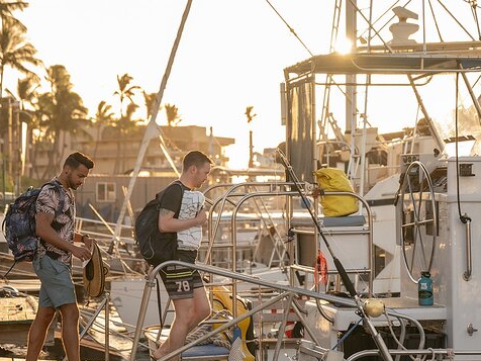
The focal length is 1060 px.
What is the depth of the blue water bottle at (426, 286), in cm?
894.5
